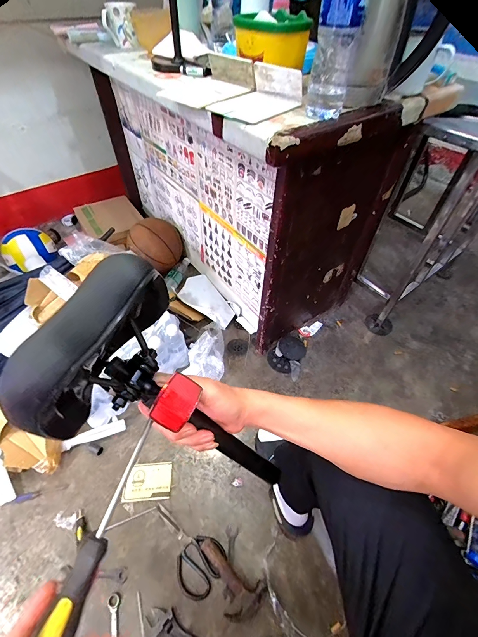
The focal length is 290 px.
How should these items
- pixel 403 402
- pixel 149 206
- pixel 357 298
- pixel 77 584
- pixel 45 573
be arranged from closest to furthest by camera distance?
pixel 77 584 < pixel 45 573 < pixel 403 402 < pixel 357 298 < pixel 149 206

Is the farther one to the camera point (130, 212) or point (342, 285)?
point (130, 212)

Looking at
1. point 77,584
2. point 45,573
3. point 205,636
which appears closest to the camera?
point 77,584

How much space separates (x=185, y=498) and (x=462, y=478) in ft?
2.32

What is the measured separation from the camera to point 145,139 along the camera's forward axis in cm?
112.9

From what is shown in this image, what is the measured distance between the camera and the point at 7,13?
1023 millimetres

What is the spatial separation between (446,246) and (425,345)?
0.54 m

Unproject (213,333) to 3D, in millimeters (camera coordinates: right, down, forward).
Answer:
(-95, 54, 1090)

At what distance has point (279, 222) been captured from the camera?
2.136 ft

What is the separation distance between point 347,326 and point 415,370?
288mm

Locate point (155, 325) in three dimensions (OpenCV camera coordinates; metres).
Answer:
(-0.265, 0.023, 0.931)

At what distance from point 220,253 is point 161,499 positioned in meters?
0.80

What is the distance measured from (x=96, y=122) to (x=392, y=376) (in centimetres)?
167.0

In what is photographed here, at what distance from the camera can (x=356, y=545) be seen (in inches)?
15.37

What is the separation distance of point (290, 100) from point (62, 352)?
610 mm

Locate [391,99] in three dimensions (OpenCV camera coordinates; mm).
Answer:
(304, -438, 584)

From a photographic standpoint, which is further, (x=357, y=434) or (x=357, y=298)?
(x=357, y=298)

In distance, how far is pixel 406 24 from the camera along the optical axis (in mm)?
448

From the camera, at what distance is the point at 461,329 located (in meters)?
1.24

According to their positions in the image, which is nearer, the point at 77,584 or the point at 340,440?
the point at 77,584

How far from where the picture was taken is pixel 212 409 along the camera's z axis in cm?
33.4

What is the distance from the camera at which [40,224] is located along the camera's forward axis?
4.835 feet

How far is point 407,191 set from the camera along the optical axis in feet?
6.71
